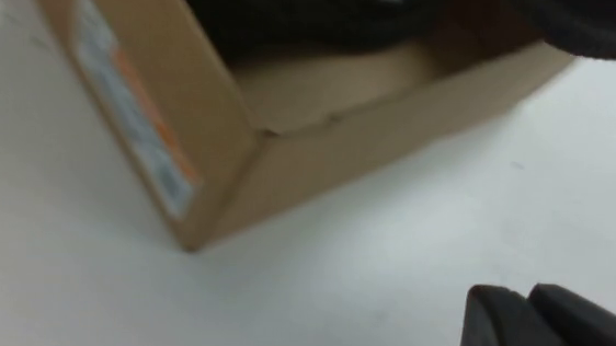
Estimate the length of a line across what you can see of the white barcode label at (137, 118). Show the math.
True span ≈ 11.8 cm
Edge pixels: (75, 12), (189, 205)
Apparent span = √((189 − 75)² + (205 − 12)²) = 224 px
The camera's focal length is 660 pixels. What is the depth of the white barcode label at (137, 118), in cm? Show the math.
Distance from the camera = focal length × true span ÷ apparent span = 660 × 11.8 ÷ 224 = 34.8 cm
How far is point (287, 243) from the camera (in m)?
0.39
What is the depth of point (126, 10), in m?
0.30
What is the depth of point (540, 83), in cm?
47.0
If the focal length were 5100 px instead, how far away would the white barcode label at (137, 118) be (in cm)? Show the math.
Distance from the camera = focal length × true span ÷ apparent span = 5100 × 11.8 ÷ 224 = 268.7 cm
